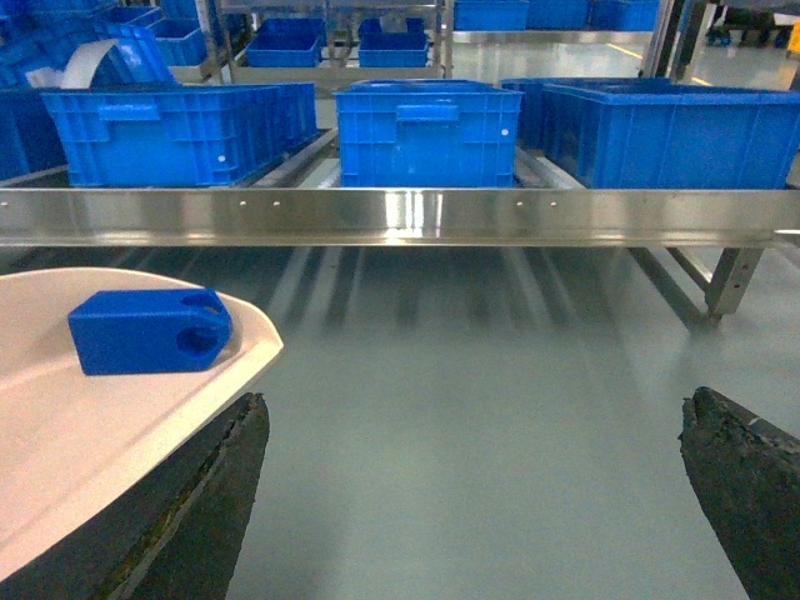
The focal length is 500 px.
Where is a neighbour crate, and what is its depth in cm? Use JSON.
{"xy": [145, 136], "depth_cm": 86.3}
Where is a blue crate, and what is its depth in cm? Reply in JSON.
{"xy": [418, 131], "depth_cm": 83.4}
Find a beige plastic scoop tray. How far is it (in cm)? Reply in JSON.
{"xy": [81, 436], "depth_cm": 28.6}
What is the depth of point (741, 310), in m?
1.065
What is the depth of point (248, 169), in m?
1.008
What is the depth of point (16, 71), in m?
1.256
